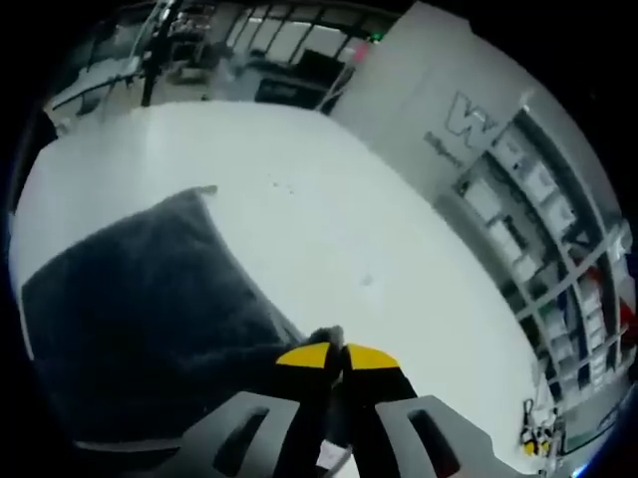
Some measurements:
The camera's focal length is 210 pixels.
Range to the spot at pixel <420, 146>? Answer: I'd estimate 206.1 centimetres.
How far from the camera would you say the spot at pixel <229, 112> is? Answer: Somewhere near 46.5 centimetres.
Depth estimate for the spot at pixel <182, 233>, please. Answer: 19.6 centimetres.
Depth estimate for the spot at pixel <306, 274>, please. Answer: Depth: 27.1 centimetres.
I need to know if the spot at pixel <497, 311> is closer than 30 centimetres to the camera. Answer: No.
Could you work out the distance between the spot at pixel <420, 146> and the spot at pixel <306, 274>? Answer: About 237.9 centimetres apart.
